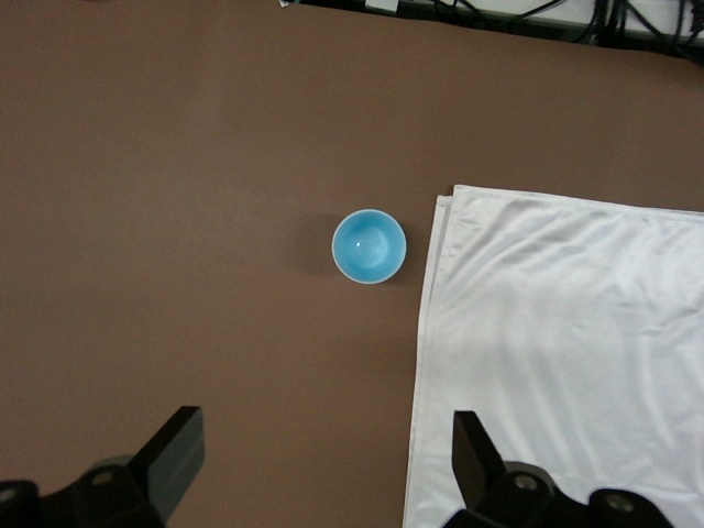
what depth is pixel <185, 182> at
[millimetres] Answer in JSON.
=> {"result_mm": 524}
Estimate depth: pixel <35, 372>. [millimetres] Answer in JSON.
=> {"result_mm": 530}
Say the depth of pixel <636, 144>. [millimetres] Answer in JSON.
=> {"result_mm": 520}
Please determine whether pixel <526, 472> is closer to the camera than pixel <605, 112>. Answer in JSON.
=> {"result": true}
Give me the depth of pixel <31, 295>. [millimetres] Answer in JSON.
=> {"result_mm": 527}
